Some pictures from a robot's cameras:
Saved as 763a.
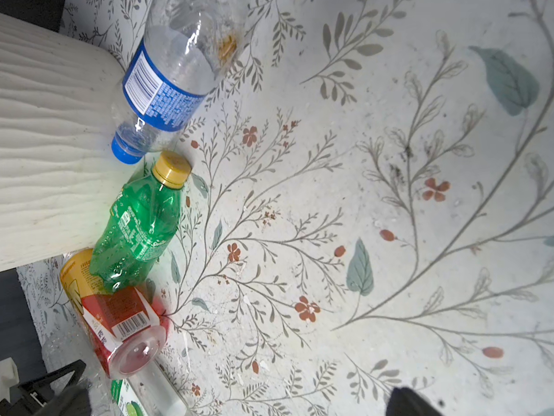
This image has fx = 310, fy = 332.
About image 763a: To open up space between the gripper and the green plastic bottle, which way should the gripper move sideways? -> right
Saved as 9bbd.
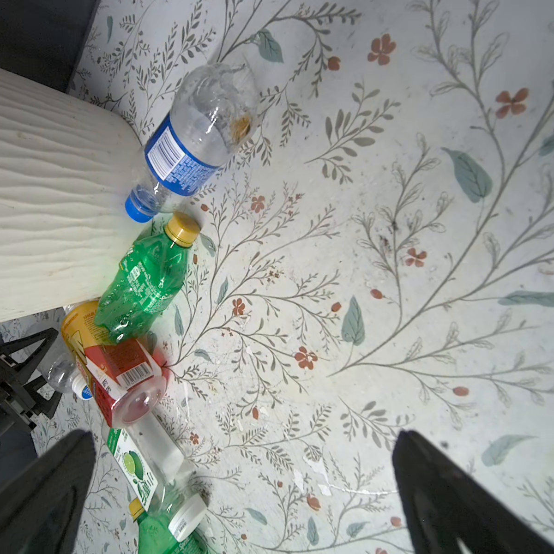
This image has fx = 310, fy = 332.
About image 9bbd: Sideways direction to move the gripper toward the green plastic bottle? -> left
